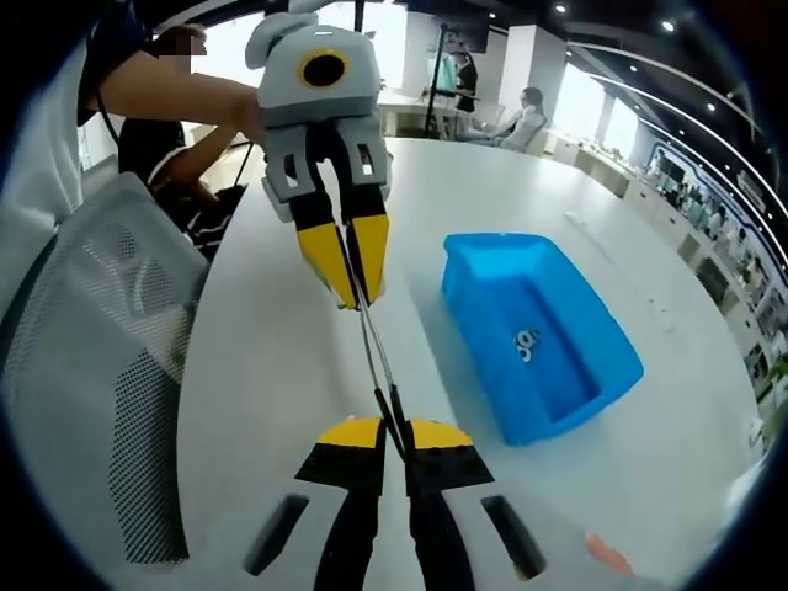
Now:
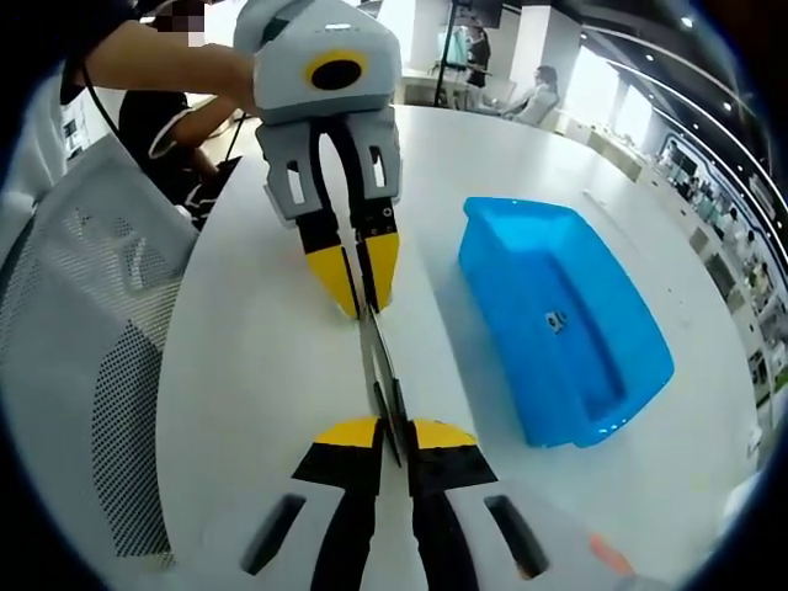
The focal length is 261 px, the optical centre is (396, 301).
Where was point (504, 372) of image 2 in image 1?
[482, 383]
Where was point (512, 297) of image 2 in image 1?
[486, 319]
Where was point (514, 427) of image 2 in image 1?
[492, 430]
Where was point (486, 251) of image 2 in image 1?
[464, 281]
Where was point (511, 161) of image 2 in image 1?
[495, 191]
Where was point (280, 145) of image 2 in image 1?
moved
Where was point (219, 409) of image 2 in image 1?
[236, 418]
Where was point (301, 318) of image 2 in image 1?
[307, 340]
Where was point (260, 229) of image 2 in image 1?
[264, 258]
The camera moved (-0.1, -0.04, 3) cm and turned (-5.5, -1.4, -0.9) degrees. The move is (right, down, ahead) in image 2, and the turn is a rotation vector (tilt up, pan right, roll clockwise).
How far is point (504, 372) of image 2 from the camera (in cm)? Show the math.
Match in image 1: (482, 383)
Lens distortion: too large to triangulate
Depth ≈ 14.8 cm
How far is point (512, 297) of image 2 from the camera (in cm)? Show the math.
Match in image 1: (486, 319)
Lens distortion: too large to triangulate
Depth ≈ 13.5 cm
